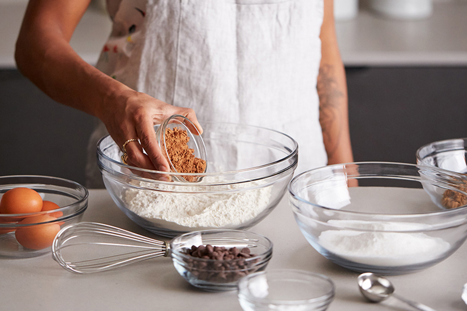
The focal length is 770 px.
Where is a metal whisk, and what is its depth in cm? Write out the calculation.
Location: (112, 248)
Edges: (53, 248), (254, 243)
Size in pixels = sqrt((254 - 53)^2 + (248 - 243)^2) = 201 px
True size ≈ 25.4 cm
Depth = focal length * true size / size in pixels = 770 * 25.4 / 201 = 97.3 cm
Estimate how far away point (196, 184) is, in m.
0.960
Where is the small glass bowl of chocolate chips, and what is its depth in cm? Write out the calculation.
Location: (219, 257)
Edges: (173, 260), (272, 253)
Size in pixels = sqrt((272 - 173)^2 + (260 - 253)^2) = 99 px
True size ≈ 11.3 cm
Depth = focal length * true size / size in pixels = 770 * 11.3 / 99 = 87.9 cm
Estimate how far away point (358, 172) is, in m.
1.060
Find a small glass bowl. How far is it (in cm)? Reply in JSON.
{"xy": [7, 224], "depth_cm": 93.7}
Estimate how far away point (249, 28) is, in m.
1.311
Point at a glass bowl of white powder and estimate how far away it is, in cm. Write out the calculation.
Location: (218, 189)
Edges: (112, 199), (296, 165)
Size in pixels = sqrt((296 - 112)^2 + (199 - 165)^2) = 187 px
True size ≈ 24.3 cm
Depth = focal length * true size / size in pixels = 770 * 24.3 / 187 = 100.1 cm
